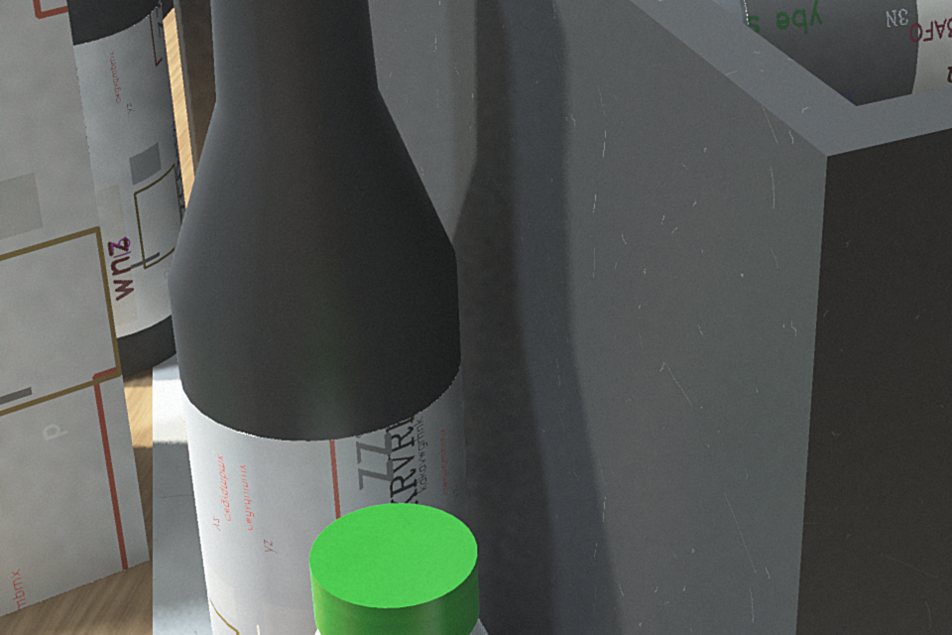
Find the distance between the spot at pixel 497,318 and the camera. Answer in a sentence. The distance between the lens and the spot at pixel 497,318 is 42.0 cm.
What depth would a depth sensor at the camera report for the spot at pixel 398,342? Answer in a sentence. From the lens, the spot at pixel 398,342 is about 39.9 cm away.
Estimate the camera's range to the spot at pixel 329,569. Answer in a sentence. Along the camera's viewing axis, the spot at pixel 329,569 is 35.5 cm out.
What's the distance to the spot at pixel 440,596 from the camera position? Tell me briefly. The depth at the spot at pixel 440,596 is 34.7 cm.
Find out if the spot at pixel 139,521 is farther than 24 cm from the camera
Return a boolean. true
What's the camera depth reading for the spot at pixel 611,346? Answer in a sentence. Along the camera's viewing axis, the spot at pixel 611,346 is 36.4 cm out.
